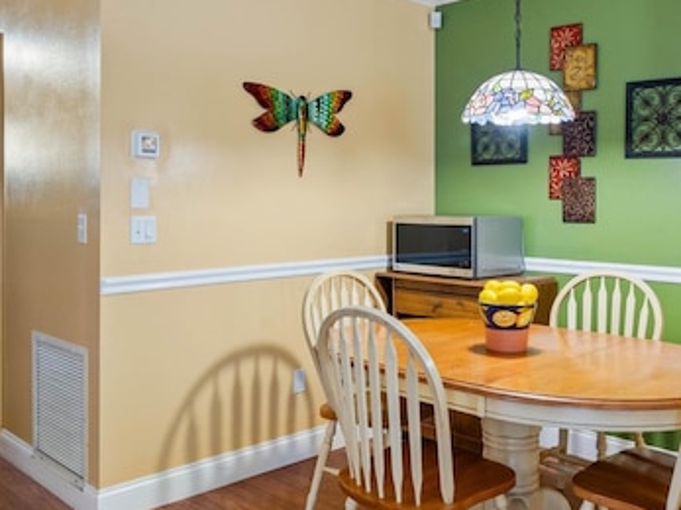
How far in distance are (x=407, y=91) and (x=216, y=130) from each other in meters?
1.28

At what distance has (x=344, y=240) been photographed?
142 inches

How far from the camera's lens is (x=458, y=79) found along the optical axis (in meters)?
3.86

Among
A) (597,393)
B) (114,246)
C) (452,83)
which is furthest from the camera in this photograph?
(452,83)

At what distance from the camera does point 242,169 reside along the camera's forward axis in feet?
10.3

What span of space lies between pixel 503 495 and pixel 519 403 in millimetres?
324

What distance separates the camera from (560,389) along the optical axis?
190 cm

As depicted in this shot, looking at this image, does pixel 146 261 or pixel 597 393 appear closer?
pixel 597 393

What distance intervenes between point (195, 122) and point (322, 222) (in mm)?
853

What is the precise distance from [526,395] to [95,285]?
1.69 meters

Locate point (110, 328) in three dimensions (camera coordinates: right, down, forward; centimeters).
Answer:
(-87, 27, 276)

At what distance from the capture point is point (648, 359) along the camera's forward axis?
2.22 m

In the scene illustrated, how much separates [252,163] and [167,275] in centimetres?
64

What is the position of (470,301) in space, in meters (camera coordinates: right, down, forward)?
(0.60, 0.21, 3.30)

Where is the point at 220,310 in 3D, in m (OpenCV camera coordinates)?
(-0.51, 0.23, 3.09)

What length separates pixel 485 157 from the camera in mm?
3755

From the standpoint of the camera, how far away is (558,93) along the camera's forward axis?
7.74 ft

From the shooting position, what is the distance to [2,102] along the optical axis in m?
3.36

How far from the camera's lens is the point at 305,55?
3343 millimetres

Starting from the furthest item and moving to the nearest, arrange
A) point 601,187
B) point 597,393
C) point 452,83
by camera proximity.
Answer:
1. point 452,83
2. point 601,187
3. point 597,393

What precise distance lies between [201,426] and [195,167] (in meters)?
1.09

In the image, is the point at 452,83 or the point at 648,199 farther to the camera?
the point at 452,83

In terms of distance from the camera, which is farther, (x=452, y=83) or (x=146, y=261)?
(x=452, y=83)
